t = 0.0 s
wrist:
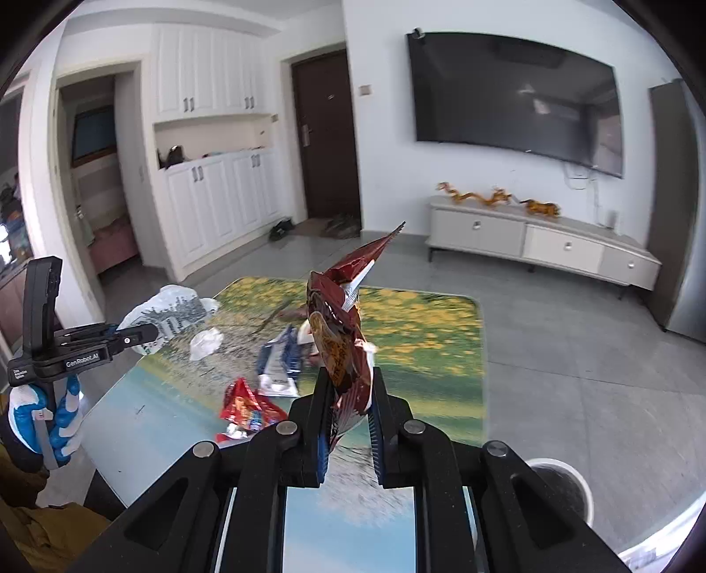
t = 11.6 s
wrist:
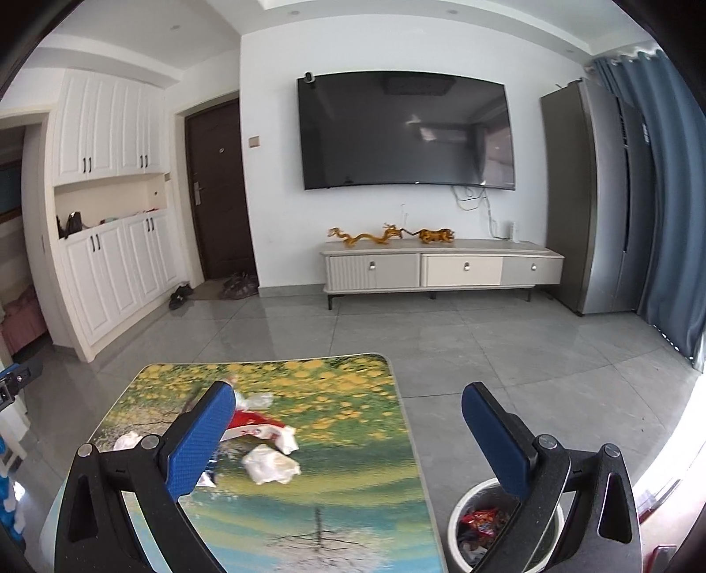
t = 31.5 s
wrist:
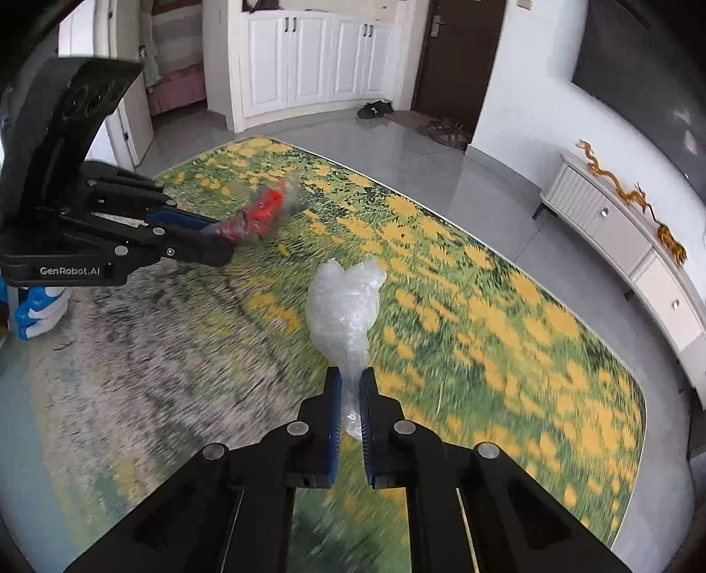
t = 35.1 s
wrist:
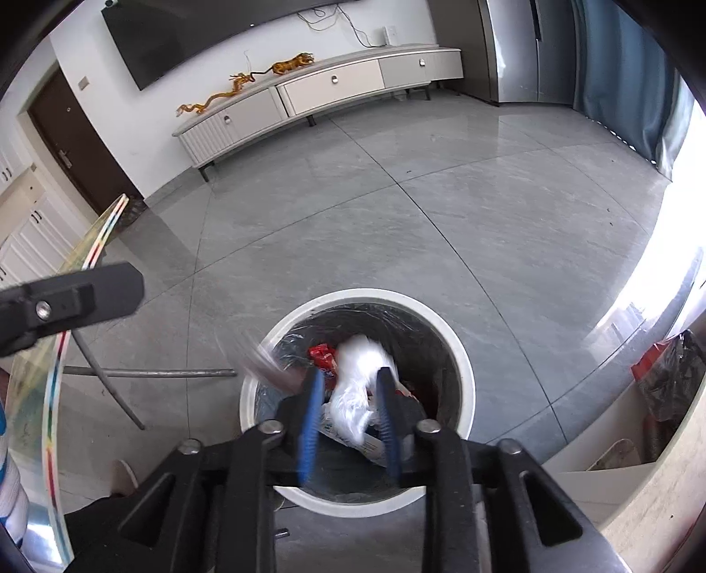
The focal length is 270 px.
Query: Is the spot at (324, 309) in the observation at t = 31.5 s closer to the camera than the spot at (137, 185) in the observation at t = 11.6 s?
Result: yes
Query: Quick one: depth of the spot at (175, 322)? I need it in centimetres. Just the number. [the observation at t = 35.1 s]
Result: 78
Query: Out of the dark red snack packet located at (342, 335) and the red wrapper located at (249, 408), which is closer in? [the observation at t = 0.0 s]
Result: dark red snack packet
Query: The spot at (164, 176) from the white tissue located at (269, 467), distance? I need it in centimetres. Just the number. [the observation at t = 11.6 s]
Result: 305
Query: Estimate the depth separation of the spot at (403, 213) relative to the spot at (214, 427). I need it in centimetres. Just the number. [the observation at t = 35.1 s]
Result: 23
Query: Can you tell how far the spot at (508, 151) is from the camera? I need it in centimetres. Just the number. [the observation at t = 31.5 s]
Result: 126
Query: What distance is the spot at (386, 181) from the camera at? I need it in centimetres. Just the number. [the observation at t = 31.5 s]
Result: 113
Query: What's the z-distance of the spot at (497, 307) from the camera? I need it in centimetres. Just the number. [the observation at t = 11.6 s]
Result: 173
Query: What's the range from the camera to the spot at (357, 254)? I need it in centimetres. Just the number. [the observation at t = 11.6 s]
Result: 169
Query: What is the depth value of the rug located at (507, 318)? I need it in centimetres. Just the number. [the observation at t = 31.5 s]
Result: 17
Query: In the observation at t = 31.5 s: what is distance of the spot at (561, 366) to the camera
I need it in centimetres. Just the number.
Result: 14
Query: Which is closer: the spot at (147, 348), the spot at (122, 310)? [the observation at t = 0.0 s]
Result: spot at (147, 348)
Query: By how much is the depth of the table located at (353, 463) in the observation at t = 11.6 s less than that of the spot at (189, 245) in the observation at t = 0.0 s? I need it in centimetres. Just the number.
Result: 162
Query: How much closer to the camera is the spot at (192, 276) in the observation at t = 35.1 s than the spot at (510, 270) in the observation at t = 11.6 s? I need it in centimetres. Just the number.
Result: 78
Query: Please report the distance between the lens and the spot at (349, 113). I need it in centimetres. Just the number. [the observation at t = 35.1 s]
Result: 142
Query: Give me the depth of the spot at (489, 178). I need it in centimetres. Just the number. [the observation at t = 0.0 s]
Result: 151
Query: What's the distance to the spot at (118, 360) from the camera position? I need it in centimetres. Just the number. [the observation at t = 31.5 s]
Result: 12
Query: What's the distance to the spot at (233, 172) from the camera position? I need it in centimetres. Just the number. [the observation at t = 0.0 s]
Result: 214
